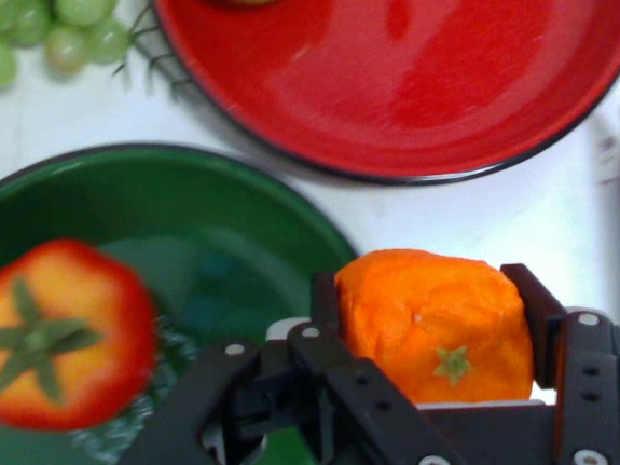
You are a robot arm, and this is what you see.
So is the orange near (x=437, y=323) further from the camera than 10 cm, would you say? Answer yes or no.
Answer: Yes.
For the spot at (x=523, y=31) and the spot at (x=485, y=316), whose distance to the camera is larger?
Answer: spot at (x=523, y=31)
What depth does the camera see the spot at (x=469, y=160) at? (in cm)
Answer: 27.9
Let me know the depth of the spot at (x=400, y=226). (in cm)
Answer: 30.8
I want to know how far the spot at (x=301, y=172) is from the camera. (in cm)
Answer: 31.0
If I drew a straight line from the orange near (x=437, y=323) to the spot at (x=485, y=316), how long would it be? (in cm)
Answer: 1.2
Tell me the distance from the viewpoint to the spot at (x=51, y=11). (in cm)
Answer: 29.7
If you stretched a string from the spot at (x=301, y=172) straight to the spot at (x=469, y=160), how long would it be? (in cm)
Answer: 7.9
